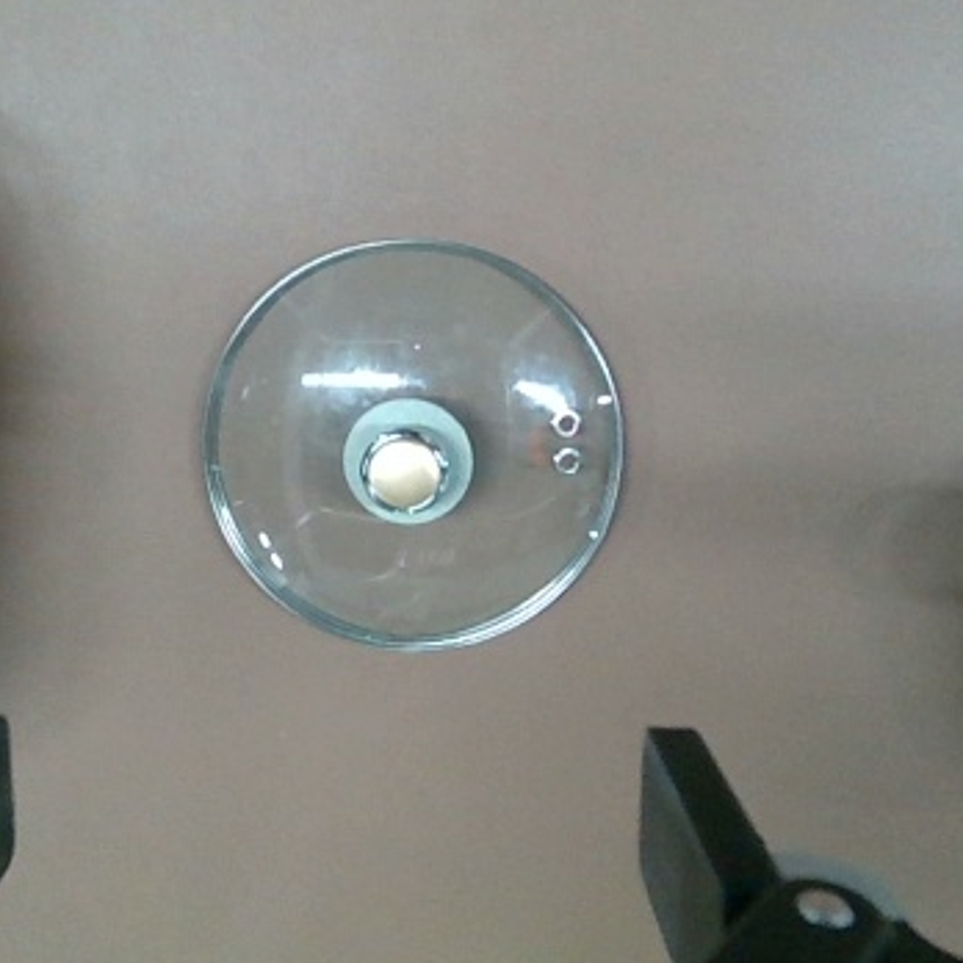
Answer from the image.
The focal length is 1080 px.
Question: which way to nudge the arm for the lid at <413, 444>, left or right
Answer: right

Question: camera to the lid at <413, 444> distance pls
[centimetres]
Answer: 56.0 cm

